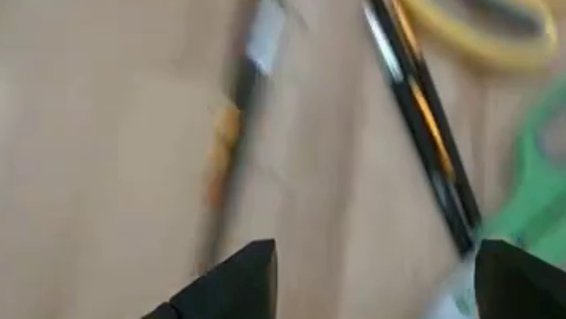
Going 20 cm along the direction the fingers point: short of the green scissors located at (x=565, y=216) still? Answer yes or no.
=> no
Would the gripper have to move left or right to meet the green scissors located at (x=565, y=216)?
=> right
